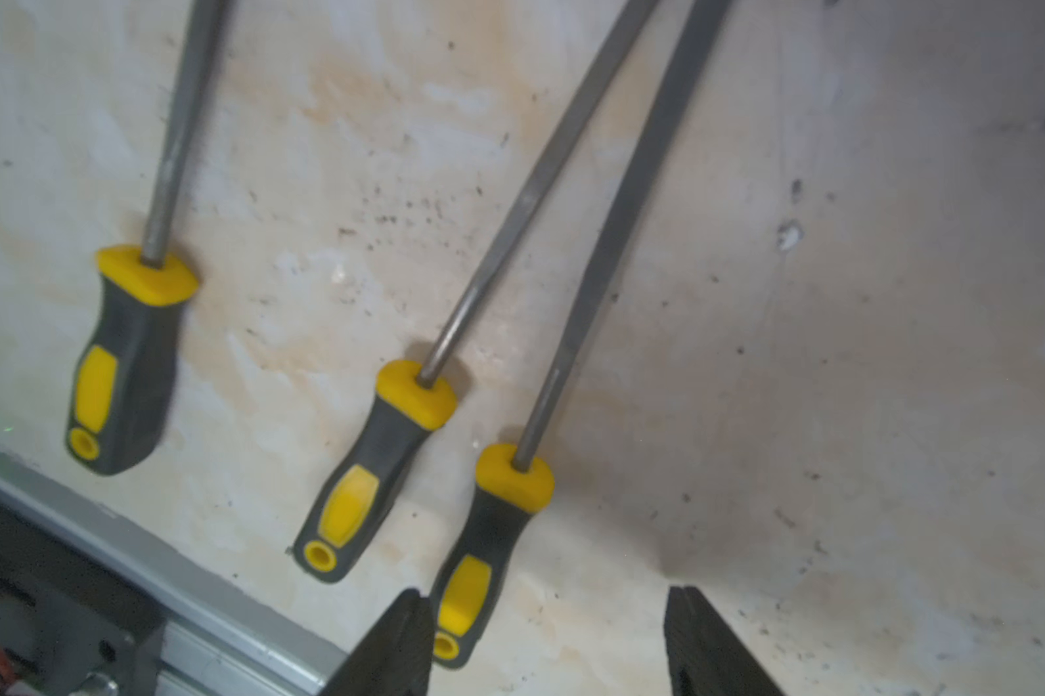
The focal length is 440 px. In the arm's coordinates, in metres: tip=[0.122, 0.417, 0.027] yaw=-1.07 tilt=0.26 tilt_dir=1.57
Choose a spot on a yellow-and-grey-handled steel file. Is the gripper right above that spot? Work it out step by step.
Yellow-and-grey-handled steel file: pixel (496, 526)
Going straight down, the gripper lands at: (566, 542)
Error right in the picture ≈ -0.013 m
Error up in the picture ≈ 0.011 m
Picture right, in the arm's axes = (cos(yaw), sin(yaw)) = (cos(-1.07), sin(-1.07)) = (0.480, -0.877)
Picture up, in the arm's axes = (-sin(yaw), cos(yaw)) = (0.877, 0.480)
Move = error right · picture right + error up · picture up = -0.013 · (0.480, -0.877) + 0.011 · (0.877, 0.480) = (0.003, 0.017) m
Goal = tip + move = (0.122, 0.417) + (0.003, 0.017) = (0.125, 0.434) m
Distance to move = √(0.003² + 0.017²) = 0.017 m
Lined up (within 0.02 m)? 0.017 < 0.02, so yes
